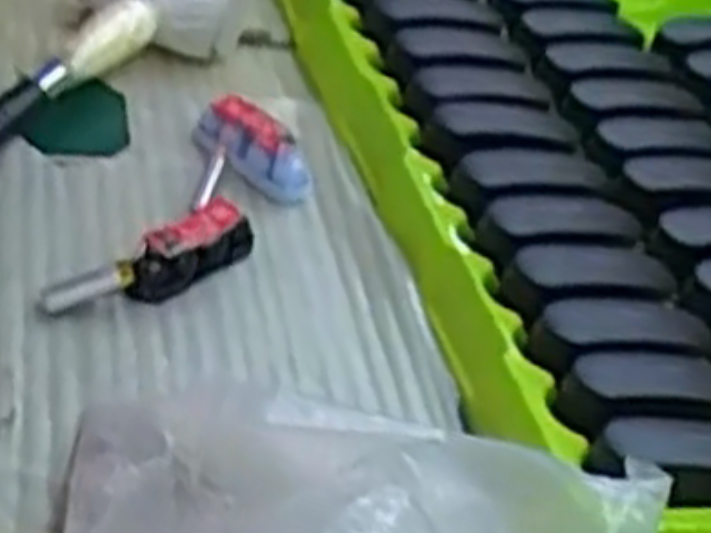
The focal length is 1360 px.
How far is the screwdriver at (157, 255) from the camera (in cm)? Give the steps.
Edge pixels: (50, 317), (242, 212)
Actual size parallel to the image plane ≈ 8.2 cm
Size in the image = √((242 - 50)² + (317 - 212)²) = 219 px
Distance from the camera = focal length × actual size / size in the image = 1360 × 8.2 / 219 = 50.9 cm
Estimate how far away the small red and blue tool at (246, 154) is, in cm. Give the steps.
Edge pixels: (202, 114), (310, 193)
Actual size parallel to the image plane ≈ 5.6 cm
Size in the image = √((310 - 202)² + (193 - 114)²) = 134 px
Distance from the camera = focal length × actual size / size in the image = 1360 × 5.6 / 134 = 56.8 cm
